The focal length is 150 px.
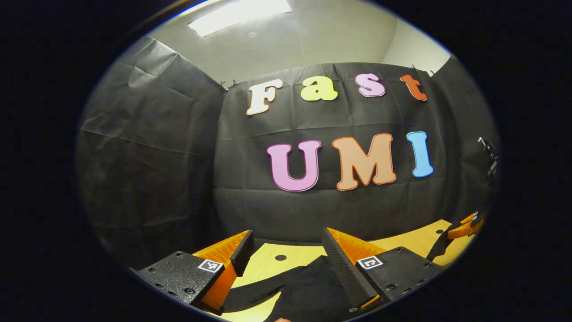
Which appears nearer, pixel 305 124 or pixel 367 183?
pixel 367 183

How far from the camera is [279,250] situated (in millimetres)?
563

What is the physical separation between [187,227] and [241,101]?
1.019 m

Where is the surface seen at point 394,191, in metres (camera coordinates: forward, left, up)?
(0.552, -0.556, -0.166)

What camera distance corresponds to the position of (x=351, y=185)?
632mm

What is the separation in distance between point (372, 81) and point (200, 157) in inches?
48.16

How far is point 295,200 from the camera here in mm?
708

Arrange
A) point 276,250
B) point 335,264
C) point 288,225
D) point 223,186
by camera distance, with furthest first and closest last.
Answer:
point 223,186 > point 288,225 > point 276,250 > point 335,264

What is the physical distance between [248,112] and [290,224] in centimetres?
84.3

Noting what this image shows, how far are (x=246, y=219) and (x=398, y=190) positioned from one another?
87.5cm

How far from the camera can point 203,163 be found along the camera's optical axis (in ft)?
2.560

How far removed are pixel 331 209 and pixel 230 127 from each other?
88.4 centimetres

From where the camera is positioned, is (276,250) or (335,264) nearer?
(335,264)

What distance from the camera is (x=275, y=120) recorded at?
2.692 ft

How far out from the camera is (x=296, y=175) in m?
0.726

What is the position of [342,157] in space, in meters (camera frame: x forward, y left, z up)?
(0.648, -0.279, 0.032)

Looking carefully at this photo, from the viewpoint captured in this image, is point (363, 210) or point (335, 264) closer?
point (335, 264)

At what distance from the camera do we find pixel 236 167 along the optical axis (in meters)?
0.854

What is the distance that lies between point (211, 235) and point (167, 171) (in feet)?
1.788

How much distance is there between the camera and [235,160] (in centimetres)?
86.6

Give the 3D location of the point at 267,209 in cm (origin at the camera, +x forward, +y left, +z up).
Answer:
(74.2, 10.0, -29.0)

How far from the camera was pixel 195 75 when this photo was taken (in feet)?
2.019

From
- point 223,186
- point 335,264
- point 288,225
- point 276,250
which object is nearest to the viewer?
point 335,264
